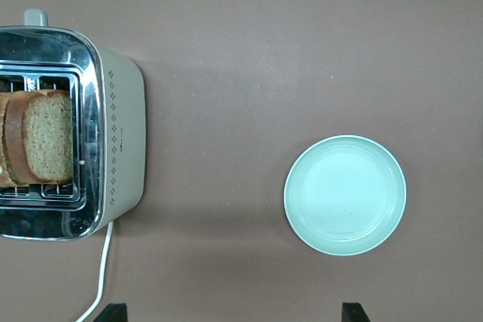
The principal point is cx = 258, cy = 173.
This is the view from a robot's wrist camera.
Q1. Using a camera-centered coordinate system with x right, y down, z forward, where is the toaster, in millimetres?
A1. (-257, -130, 403)

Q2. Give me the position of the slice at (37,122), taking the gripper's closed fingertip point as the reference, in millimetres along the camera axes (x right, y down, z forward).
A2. (-227, -116, 223)

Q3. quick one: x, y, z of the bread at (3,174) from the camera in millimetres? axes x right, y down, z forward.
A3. (-270, 1, 380)

